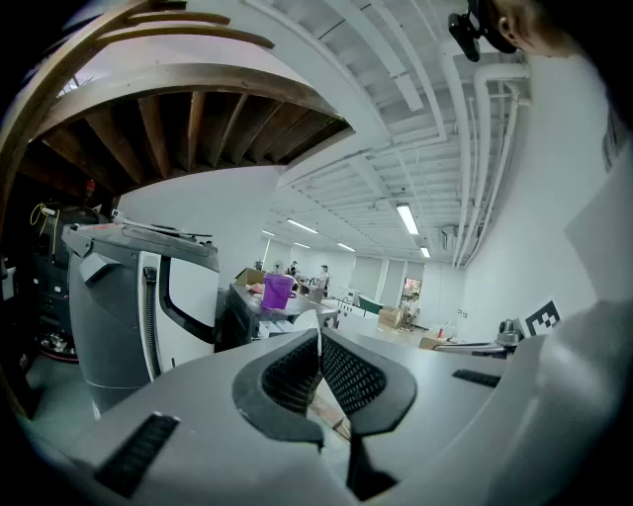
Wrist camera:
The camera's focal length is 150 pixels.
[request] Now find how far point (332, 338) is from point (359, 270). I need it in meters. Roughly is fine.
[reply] 5.7
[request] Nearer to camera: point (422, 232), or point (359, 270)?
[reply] point (422, 232)
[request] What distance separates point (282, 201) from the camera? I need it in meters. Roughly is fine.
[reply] 3.6
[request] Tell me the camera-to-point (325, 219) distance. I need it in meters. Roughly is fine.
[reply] 4.1
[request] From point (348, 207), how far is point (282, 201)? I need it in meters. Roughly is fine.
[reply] 1.7
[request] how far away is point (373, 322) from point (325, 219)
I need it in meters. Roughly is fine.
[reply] 3.0
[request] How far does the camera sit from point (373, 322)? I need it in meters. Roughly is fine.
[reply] 3.2
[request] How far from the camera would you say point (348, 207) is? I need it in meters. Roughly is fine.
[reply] 3.2
